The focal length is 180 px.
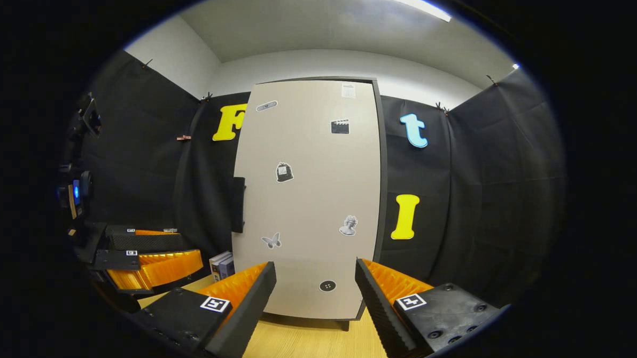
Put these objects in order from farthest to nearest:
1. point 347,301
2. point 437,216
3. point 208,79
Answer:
point 208,79 > point 437,216 > point 347,301

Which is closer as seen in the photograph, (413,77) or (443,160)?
(443,160)

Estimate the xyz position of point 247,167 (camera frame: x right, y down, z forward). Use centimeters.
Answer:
(-18.6, -3.4, 41.9)

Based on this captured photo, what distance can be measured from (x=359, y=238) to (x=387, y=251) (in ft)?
2.33

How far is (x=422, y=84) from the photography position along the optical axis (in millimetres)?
1223

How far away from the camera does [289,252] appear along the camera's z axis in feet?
1.21

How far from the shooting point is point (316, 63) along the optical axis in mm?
1230

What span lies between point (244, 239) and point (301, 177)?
0.24 meters

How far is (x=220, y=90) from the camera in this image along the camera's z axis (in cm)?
109.9

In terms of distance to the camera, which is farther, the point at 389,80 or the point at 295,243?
the point at 389,80

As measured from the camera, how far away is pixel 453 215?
0.83m

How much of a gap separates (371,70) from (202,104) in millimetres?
1499

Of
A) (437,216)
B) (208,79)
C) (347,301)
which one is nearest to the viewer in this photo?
(347,301)

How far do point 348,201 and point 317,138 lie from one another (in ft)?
0.59

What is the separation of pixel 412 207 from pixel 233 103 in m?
1.44

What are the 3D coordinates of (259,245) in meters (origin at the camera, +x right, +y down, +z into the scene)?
(-0.148, 0.190, 0.382)

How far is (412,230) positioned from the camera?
890 millimetres

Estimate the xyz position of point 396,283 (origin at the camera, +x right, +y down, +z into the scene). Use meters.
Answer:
(0.055, 0.081, 0.089)

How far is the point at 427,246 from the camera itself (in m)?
0.86

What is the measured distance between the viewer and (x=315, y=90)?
1.389 ft

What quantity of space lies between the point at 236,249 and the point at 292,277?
0.17 meters

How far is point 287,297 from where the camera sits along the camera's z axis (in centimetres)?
35.0

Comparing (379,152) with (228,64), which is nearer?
(379,152)
